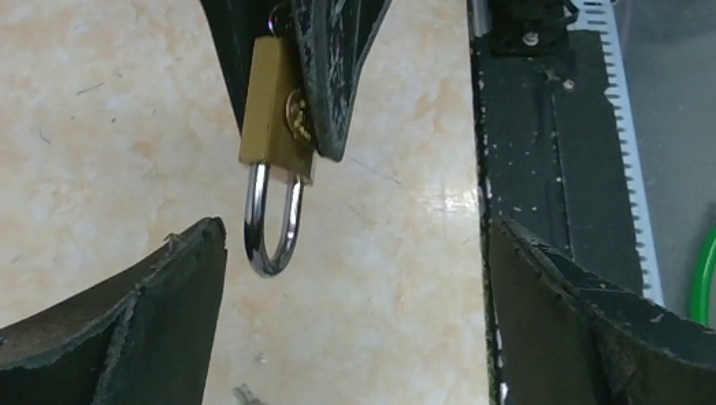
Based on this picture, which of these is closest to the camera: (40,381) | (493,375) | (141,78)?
(40,381)

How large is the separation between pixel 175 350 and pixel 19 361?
0.154 ft

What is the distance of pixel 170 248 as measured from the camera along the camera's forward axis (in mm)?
121

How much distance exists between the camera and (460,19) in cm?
52.9

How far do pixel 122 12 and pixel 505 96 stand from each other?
1.157ft

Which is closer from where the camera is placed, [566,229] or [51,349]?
[51,349]

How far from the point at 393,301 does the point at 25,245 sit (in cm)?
28.9

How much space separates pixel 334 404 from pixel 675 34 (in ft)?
1.427

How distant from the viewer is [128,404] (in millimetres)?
86

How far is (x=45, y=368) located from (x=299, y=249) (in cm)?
40.1

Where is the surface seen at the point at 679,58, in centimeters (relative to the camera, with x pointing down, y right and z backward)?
(-12.9, 28.8, -51.8)

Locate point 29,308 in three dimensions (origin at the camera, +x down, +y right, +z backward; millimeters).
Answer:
(79, -246, -446)

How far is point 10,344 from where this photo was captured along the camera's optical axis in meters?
0.074

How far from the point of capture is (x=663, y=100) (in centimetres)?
50.4

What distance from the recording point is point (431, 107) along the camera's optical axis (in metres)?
0.502

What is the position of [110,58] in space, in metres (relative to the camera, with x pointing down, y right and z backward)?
(-0.128, -0.219, -0.512)

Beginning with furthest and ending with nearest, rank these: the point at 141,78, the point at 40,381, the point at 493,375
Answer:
the point at 141,78 → the point at 493,375 → the point at 40,381

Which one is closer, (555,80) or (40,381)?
(40,381)

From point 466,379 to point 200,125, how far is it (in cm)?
29.1

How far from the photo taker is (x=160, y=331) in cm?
9.8

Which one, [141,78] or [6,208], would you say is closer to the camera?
[6,208]

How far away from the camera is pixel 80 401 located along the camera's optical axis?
71mm

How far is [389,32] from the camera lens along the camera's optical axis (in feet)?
1.718
